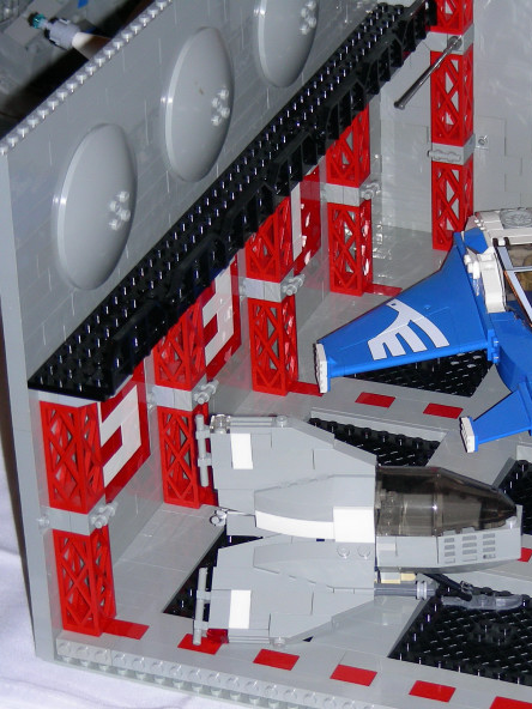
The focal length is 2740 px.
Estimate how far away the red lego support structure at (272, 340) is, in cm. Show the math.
Opposite edges: (271, 301), (276, 395)
True size ≈ 4.2 cm
Size in pixels = sqrt((276 - 271)^2 + (395 - 301)^2) = 94 px
Depth = focal length * true size / size in pixels = 2740 * 4.2 / 94 = 122.4 cm
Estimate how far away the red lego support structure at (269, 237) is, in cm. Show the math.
Opposite edges: (278, 204), (281, 281)
True size ≈ 3.4 cm
Size in pixels = sqrt((281 - 278)^2 + (281 - 204)^2) = 77 px
Depth = focal length * true size / size in pixels = 2740 * 3.4 / 77 = 121.0 cm
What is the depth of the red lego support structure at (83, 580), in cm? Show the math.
Opposite edges: (80, 534), (91, 635)
True size ≈ 4.0 cm
Size in pixels = sqrt((91 - 80)^2 + (635 - 534)^2) = 102 px
Depth = focal length * true size / size in pixels = 2740 * 4.0 / 102 = 107.5 cm
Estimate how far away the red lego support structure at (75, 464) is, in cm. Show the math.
Opposite edges: (68, 404), (78, 513)
True size ≈ 4.2 cm
Size in pixels = sqrt((78 - 68)^2 + (513 - 404)^2) = 109 px
Depth = focal length * true size / size in pixels = 2740 * 4.2 / 109 = 105.6 cm
